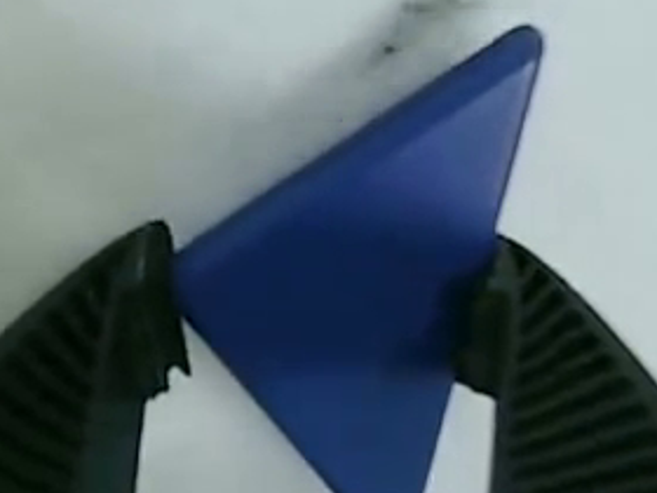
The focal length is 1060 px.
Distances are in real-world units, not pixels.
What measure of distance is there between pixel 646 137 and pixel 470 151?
0.031 metres

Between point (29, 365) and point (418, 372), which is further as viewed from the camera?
point (418, 372)

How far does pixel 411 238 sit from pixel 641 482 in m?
0.045

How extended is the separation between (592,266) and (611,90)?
0.027 meters

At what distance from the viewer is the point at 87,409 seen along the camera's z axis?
0.105 metres

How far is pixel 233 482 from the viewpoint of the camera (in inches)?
6.34

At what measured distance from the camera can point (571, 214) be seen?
0.500 ft

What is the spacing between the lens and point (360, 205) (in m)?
0.132

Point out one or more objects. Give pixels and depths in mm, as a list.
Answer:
- dark blue triangle (364, 289): 135 mm

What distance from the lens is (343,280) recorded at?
134 millimetres

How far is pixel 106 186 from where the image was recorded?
5.34 inches

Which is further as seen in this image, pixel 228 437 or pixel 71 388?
pixel 228 437

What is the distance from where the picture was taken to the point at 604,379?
0.359 ft

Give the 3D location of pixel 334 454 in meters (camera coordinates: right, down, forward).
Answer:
(0.001, 0.027, 0.143)

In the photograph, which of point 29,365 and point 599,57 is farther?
point 599,57

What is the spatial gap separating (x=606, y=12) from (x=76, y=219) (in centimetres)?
7.4

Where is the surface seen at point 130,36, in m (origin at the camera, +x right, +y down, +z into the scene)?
(-0.024, -0.026, 0.127)

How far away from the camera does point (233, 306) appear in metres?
0.134
